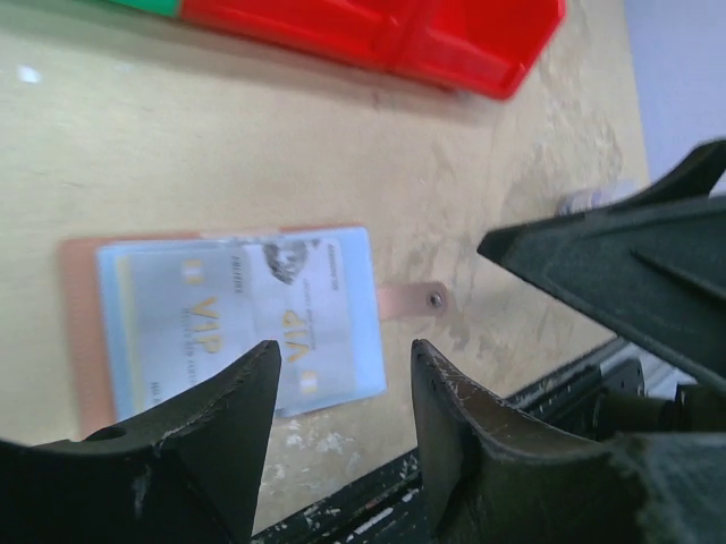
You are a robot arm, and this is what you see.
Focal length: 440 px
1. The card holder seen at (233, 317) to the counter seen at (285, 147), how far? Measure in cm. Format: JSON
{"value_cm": 10.2}
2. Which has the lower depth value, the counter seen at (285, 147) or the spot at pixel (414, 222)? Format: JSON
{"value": "counter seen at (285, 147)"}
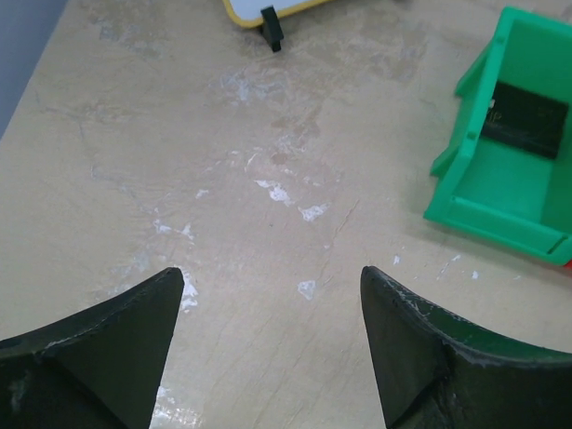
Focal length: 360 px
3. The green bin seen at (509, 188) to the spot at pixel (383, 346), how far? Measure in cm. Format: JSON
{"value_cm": 29.4}
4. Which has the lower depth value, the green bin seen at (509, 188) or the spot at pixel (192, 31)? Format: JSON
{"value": "green bin seen at (509, 188)"}
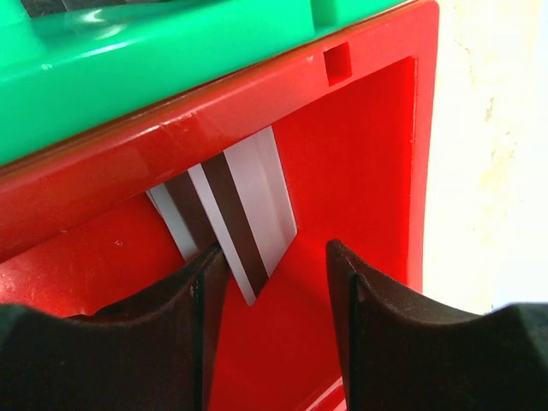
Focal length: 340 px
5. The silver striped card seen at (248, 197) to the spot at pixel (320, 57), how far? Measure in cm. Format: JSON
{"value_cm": 9.2}
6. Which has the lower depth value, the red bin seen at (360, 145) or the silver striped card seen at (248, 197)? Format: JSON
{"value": "red bin"}
